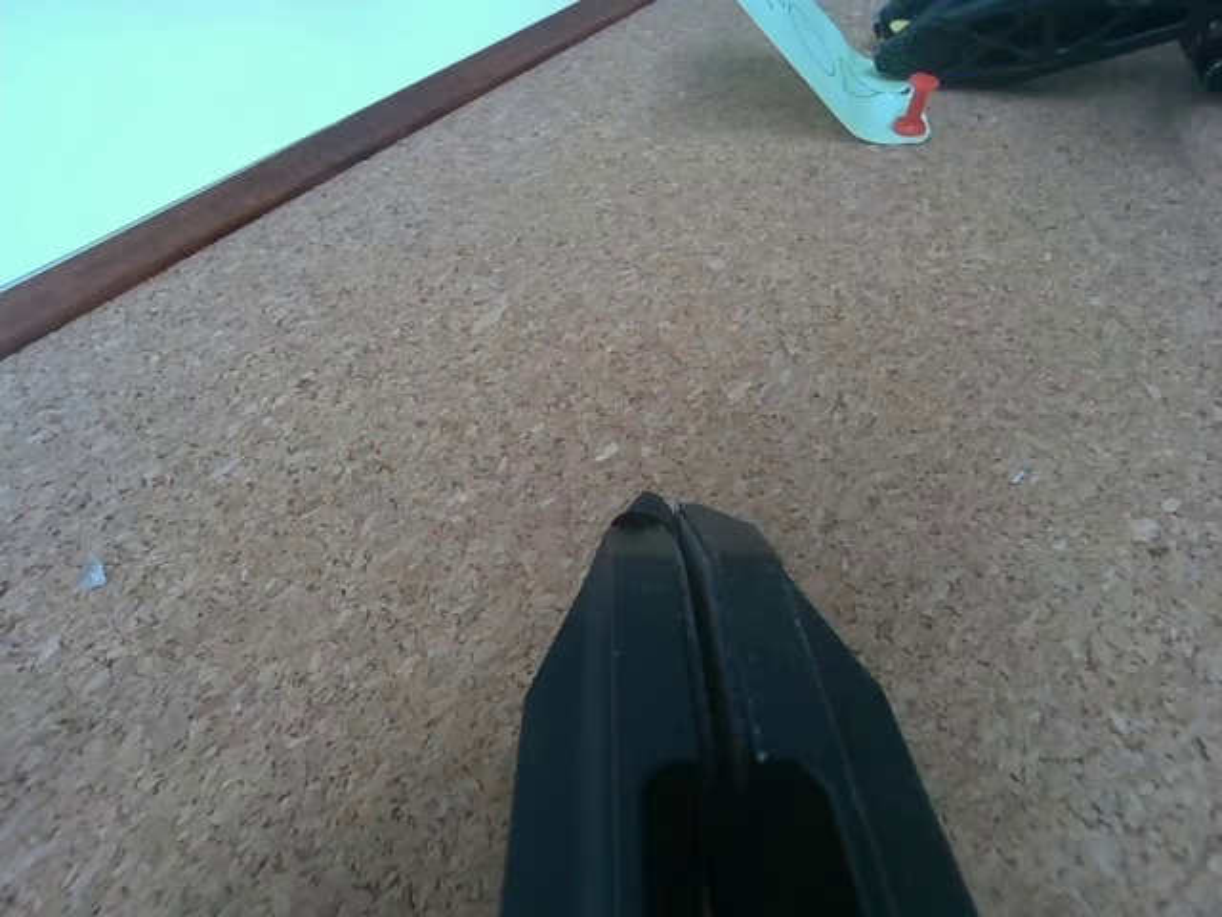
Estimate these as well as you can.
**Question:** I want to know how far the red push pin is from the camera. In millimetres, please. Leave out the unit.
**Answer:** 177

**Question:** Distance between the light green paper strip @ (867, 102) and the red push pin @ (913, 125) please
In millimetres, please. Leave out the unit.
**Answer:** 16

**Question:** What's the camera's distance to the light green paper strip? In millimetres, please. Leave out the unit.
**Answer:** 188

